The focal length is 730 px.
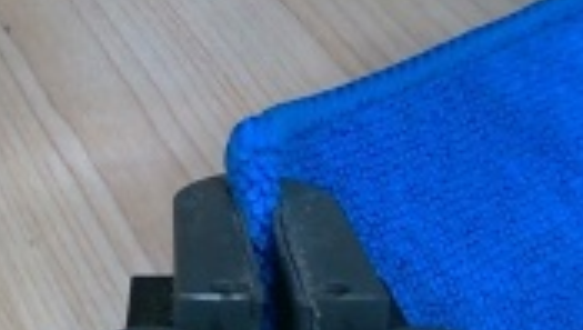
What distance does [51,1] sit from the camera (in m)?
0.191

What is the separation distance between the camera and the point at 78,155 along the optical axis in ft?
0.542

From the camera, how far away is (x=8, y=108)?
6.71 inches

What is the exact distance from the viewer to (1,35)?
7.22 inches

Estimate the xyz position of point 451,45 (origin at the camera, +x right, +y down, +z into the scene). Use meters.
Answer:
(0.035, -0.027, 0.169)

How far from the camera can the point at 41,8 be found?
190 millimetres

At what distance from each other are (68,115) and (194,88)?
0.104 ft

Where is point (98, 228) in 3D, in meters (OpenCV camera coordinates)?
(-0.043, 0.014, 0.155)

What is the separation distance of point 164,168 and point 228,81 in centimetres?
3.0

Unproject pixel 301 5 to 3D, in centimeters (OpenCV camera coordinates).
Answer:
(0.2, -4.3, 19.8)

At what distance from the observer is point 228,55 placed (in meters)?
0.186

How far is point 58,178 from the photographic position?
16.1 cm

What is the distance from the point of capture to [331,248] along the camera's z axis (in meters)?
0.087

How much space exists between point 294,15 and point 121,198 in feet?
0.233

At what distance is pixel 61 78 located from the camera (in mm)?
177
